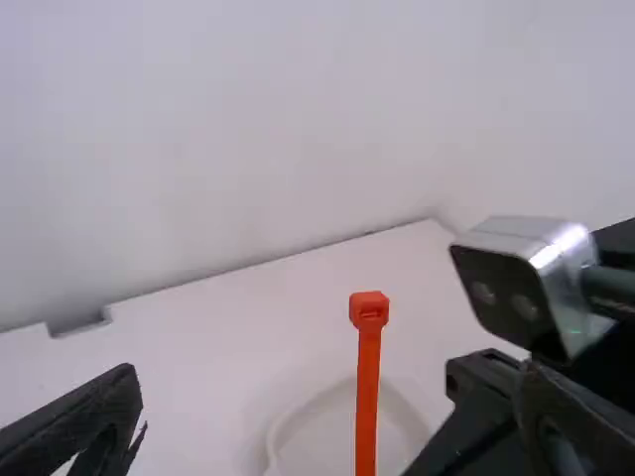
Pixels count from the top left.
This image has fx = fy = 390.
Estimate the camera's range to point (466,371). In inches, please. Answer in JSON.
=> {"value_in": 6.3}
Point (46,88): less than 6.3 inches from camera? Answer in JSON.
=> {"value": false}
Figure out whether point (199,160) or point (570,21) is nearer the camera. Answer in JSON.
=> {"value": "point (199,160)"}
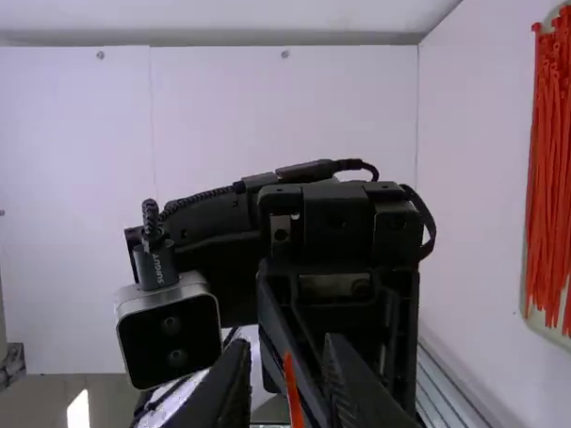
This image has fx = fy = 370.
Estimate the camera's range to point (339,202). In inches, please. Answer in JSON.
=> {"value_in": 6.0}
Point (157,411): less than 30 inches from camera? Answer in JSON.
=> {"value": true}
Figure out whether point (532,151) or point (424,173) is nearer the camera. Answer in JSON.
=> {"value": "point (532,151)"}
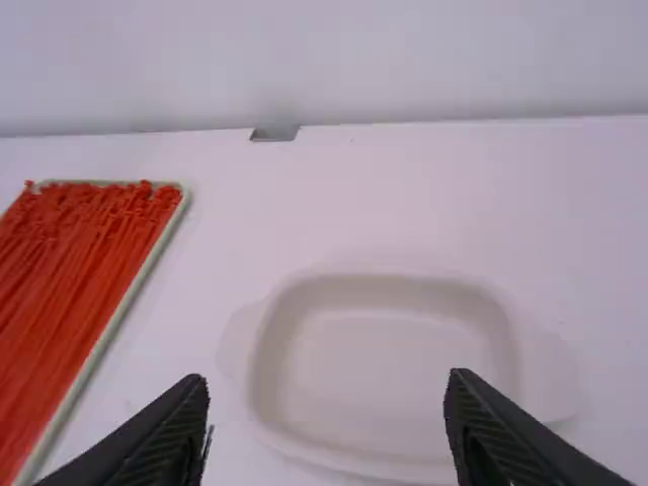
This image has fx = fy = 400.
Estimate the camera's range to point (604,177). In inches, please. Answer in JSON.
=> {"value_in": 14.9}
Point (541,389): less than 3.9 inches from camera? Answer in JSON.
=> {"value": false}
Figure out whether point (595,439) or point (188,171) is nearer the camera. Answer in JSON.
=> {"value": "point (595,439)"}
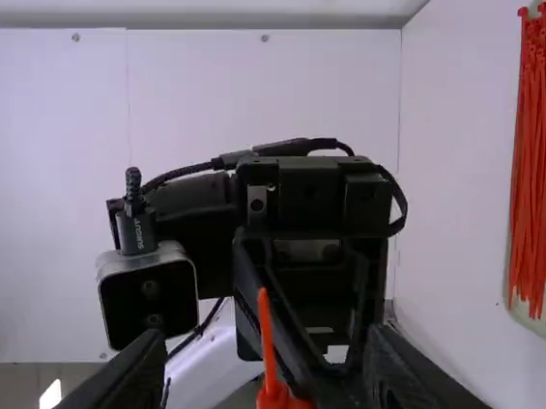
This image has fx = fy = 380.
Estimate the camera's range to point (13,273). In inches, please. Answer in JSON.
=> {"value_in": 33.4}
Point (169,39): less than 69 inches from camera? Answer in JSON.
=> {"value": true}
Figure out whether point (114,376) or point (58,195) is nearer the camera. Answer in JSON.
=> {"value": "point (114,376)"}
